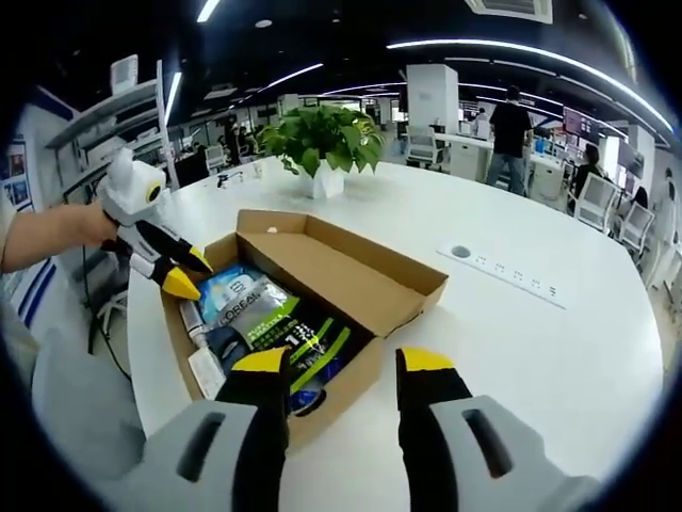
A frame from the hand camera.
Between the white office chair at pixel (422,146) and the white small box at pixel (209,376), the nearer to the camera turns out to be the white small box.
